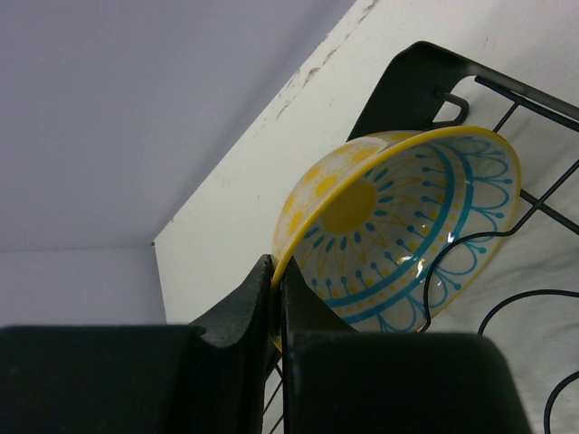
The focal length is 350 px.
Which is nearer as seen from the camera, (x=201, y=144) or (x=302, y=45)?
(x=302, y=45)

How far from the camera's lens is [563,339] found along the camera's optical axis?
14.6 cm

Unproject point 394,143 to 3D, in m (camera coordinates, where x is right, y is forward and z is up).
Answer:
(0.032, 0.114, 0.025)

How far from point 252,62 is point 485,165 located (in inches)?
8.67

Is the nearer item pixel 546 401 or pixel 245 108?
pixel 546 401

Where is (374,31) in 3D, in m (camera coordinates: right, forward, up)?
(0.053, 0.235, 0.127)

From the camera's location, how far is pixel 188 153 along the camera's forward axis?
0.399 metres

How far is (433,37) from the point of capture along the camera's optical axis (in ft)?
0.665

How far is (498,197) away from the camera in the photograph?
0.156 metres

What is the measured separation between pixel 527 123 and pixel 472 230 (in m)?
0.057

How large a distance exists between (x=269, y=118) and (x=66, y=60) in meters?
0.163

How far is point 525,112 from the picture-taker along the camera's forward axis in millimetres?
167

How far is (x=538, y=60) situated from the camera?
0.163 m

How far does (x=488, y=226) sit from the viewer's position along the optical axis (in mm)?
164

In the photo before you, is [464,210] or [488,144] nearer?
[488,144]

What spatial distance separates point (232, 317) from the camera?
0.086m

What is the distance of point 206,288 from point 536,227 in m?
0.369

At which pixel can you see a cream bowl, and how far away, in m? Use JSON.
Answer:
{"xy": [407, 225], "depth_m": 0.187}
